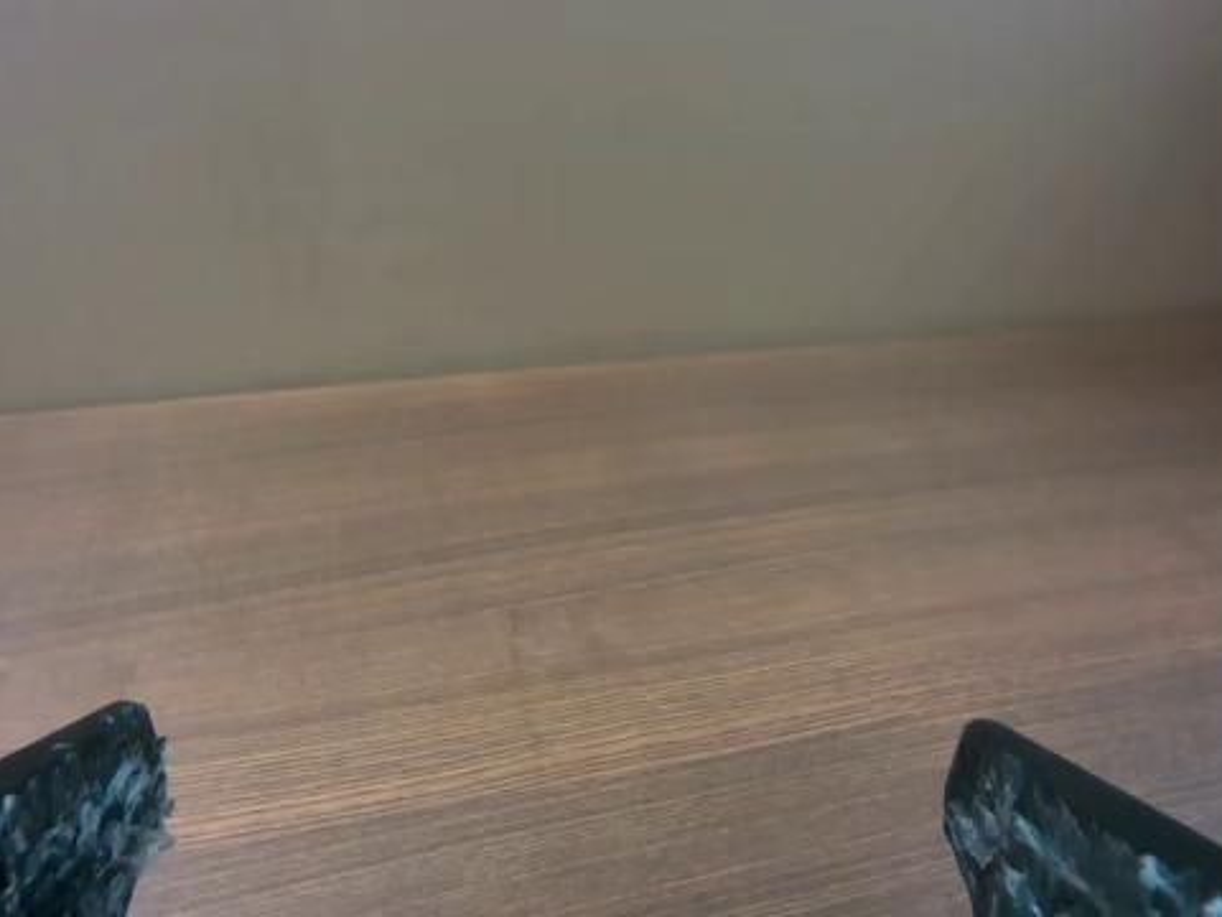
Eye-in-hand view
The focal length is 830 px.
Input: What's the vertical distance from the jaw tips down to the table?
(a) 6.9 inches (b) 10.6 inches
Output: (a) 6.9 inches
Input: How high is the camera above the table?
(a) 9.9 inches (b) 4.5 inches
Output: (a) 9.9 inches
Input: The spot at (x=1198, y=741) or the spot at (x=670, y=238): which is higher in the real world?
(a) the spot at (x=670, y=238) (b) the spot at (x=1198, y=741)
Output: (a) the spot at (x=670, y=238)
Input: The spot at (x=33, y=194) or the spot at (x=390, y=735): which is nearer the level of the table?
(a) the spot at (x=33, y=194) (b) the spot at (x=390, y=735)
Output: (b) the spot at (x=390, y=735)
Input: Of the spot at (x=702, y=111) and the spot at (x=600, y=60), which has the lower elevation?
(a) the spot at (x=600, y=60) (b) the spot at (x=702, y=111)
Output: (b) the spot at (x=702, y=111)
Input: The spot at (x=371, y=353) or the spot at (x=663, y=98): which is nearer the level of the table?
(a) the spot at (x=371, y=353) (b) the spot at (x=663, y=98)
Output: (a) the spot at (x=371, y=353)
